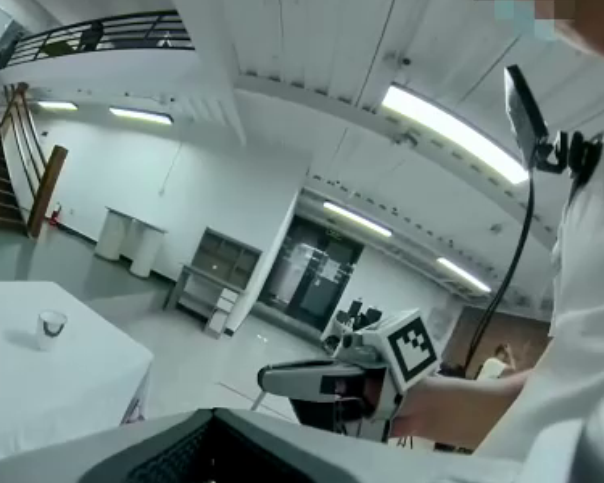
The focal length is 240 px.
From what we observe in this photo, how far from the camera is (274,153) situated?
3614 mm

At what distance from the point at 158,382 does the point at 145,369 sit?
1139 mm

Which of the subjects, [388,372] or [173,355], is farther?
[173,355]

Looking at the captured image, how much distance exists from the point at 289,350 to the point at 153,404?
2.769m

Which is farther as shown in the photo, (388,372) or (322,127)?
(322,127)

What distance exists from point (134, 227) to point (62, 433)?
11.528 feet

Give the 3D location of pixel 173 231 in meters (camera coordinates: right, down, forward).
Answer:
(-1.873, -0.214, 3.275)

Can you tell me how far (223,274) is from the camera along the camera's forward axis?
3262 mm

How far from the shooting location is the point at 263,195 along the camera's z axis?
352.5 cm

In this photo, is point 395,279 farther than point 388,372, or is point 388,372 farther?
point 395,279

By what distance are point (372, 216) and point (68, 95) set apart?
5.913 m

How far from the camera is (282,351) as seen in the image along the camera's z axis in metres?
3.504

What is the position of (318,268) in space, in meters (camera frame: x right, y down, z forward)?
(0.319, 0.505, 4.827)

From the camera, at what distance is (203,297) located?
3.165 meters

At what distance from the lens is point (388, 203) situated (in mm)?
4230

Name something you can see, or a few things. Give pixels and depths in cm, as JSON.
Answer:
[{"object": "cup", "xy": [52, 326], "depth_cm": 36.0}]

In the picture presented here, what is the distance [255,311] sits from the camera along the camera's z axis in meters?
4.557

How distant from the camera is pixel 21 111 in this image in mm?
2084
